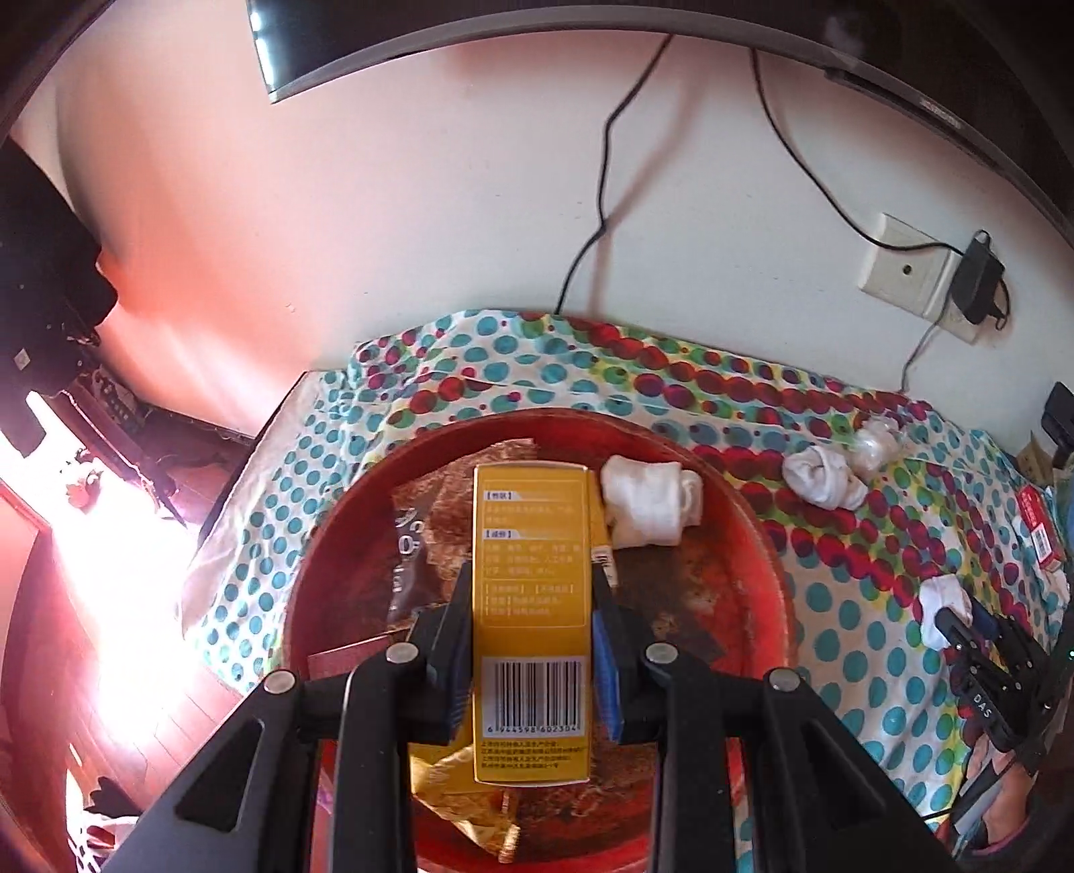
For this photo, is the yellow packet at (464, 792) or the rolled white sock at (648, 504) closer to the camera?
The yellow packet, by the look of it.
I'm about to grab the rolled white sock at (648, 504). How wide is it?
The rolled white sock at (648, 504): about 6.5 centimeters.
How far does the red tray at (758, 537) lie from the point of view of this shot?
Close to 23.7 centimeters.
